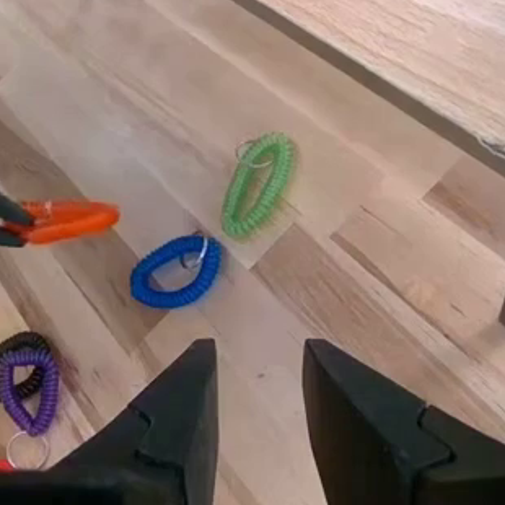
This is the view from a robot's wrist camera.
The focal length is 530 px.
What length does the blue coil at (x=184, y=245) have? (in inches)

About 2.4 inches.

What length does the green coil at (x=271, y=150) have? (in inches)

About 2.7 inches.

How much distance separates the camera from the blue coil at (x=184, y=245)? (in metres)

About 0.319 metres.

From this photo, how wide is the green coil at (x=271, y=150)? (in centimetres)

About 3.2 centimetres.

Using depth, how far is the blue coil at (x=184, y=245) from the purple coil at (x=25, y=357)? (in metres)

About 0.122 metres.

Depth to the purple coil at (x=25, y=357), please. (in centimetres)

About 32.8 centimetres.

